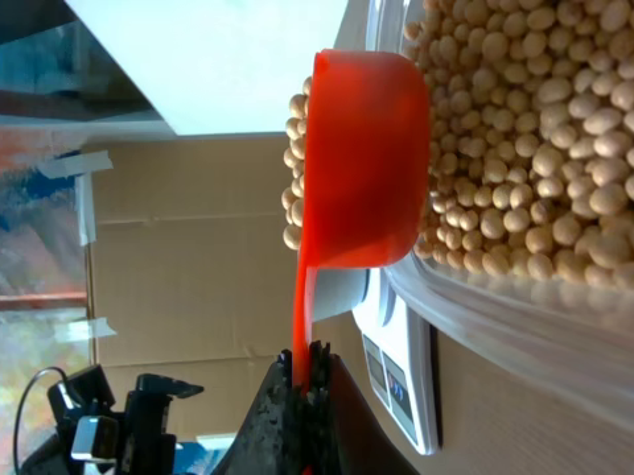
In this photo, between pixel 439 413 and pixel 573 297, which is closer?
pixel 573 297

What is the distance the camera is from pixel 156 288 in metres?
1.13

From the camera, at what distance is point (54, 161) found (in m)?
1.11

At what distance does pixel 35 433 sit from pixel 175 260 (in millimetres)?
577

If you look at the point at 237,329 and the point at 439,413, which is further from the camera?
the point at 237,329

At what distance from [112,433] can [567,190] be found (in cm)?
52.3

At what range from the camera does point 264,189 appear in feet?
3.84

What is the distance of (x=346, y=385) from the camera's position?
7.4 centimetres

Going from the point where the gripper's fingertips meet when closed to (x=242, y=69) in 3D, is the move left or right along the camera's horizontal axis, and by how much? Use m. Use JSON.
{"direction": "left", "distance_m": 0.126}

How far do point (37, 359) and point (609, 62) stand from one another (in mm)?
1344

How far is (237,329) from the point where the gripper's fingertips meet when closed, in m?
1.10

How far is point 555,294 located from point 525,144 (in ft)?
0.16

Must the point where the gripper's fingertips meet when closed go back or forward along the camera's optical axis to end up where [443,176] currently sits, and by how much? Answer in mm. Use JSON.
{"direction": "forward", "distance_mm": 48}

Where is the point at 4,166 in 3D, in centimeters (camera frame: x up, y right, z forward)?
(19.0, -83.9, 109.7)

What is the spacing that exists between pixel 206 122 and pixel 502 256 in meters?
1.03

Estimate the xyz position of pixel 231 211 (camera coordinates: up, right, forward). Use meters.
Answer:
(0.070, -0.233, 1.157)

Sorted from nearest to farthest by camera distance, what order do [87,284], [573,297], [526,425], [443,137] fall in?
1. [573,297]
2. [443,137]
3. [526,425]
4. [87,284]

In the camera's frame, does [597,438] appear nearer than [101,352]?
Yes

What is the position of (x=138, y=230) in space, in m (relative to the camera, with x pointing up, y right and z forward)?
(0.020, -0.481, 1.126)

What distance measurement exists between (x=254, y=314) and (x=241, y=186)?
35.0 cm

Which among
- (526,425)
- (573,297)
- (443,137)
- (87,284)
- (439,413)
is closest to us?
(573,297)

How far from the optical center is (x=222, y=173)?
1.16m

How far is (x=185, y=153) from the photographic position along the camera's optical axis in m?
1.14

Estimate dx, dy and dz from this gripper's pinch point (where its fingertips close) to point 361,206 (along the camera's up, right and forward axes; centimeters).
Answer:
(4.2, 1.5, 0.5)

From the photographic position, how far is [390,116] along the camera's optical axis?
0.331 ft

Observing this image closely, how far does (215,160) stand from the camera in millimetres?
1154

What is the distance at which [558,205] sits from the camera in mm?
114
